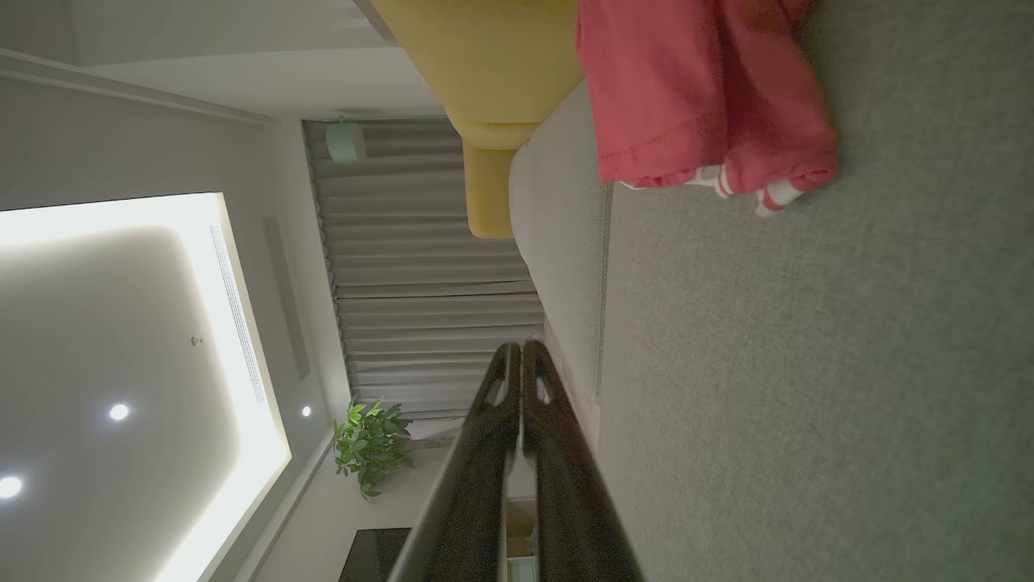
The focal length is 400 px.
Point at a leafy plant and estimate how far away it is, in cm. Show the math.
Position in the image: (371, 435)
Opposite edges: (338, 473), (402, 418)
Size in the image = √((402 - 338)² + (473 - 418)²) = 84 px
Actual size ≈ 72.2 cm
Depth = focal length · actual size / size in the image = 400 · 72.2 / 84 = 343.8 cm
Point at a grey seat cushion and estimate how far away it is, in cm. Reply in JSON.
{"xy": [569, 204], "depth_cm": 67.8}
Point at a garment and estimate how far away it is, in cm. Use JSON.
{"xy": [705, 94], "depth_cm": 13.4}
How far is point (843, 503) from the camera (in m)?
0.129
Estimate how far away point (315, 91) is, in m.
2.294
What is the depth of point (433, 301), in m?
3.913
